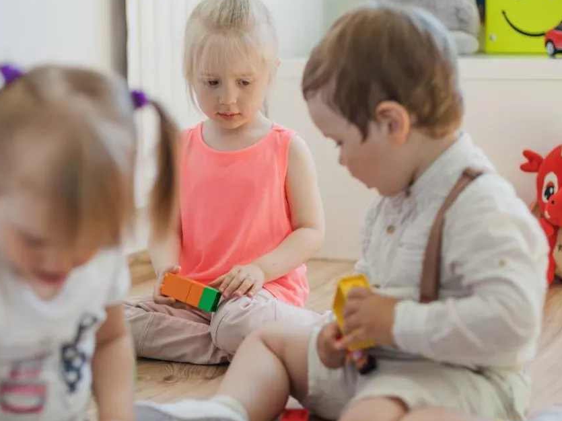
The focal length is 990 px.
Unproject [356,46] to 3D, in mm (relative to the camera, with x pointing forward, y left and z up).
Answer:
(1028, -78, 170)

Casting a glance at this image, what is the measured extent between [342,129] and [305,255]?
1.69 feet

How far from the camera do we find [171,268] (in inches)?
60.3

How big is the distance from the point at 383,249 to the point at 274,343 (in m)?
0.22

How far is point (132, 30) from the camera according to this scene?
74.6 inches

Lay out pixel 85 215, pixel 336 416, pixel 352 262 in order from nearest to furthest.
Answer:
pixel 85 215, pixel 336 416, pixel 352 262

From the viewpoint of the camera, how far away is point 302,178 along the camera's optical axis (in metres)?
1.58

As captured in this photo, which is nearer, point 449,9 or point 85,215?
point 85,215

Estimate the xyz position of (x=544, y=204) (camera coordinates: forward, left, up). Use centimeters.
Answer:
(203, -53, 1)

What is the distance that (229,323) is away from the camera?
1.44 m

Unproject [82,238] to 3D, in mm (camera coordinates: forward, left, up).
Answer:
(781, 159, -22)

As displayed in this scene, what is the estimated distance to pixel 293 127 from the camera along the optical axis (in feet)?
7.48

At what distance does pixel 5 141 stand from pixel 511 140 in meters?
1.53

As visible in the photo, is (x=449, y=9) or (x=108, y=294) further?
(x=449, y=9)

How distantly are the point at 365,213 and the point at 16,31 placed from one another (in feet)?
2.56

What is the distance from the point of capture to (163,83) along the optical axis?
1.99 m

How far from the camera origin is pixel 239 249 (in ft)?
5.11

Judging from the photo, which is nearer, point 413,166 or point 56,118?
point 56,118

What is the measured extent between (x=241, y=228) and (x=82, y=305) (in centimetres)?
69

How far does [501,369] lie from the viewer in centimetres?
109

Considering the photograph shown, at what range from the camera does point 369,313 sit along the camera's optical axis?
41.2 inches

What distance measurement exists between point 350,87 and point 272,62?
0.53 metres

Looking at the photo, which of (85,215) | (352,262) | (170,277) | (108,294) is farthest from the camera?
(352,262)
